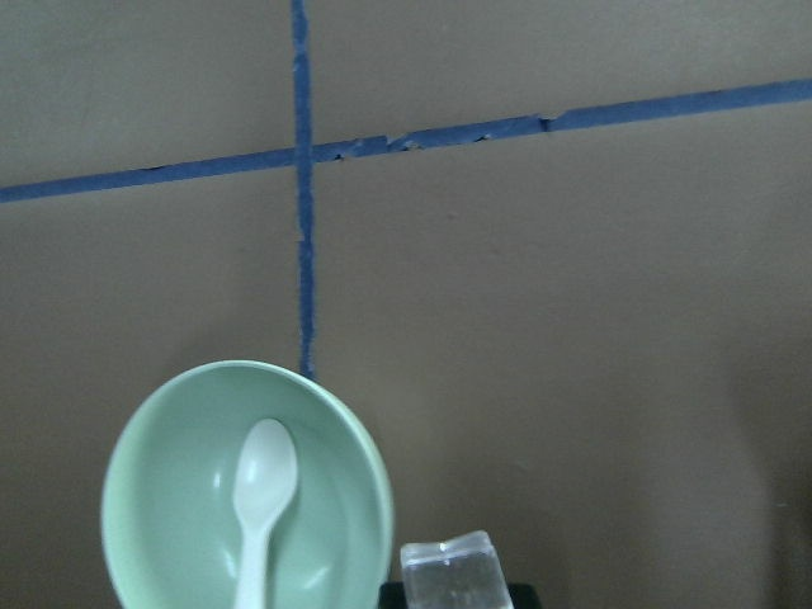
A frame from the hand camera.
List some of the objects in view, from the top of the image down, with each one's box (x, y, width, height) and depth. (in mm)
- light green bowl: [102, 360, 291, 249], 285 mm
- white plastic spoon: [233, 419, 65, 190], 289 mm

